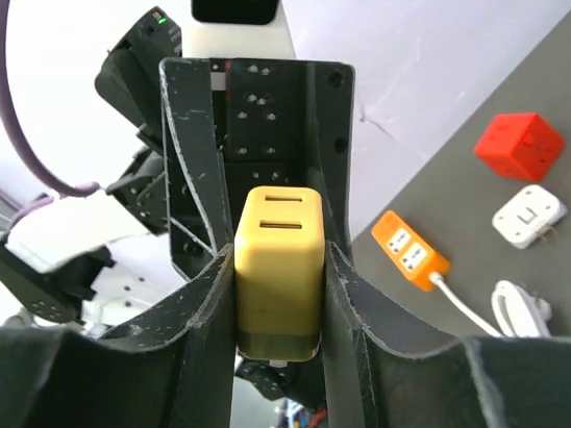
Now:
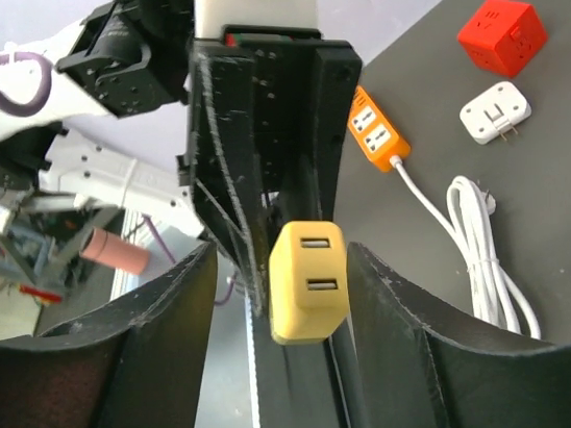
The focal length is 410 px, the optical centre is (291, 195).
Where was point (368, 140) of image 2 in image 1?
[404, 260]
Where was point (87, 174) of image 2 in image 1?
[128, 304]
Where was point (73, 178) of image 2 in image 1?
[114, 308]
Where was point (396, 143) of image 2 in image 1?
[433, 259]
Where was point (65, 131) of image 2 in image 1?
[112, 263]
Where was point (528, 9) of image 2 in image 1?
[536, 118]
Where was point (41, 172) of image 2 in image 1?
[85, 302]
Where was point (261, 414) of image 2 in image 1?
out of view
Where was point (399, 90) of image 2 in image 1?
[431, 210]
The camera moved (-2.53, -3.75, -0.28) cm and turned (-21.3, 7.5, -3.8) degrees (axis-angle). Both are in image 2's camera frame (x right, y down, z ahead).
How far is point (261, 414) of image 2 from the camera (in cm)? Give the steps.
Match in image 1: out of view, so can't triangulate
Estimated depth ~ 50.8 cm
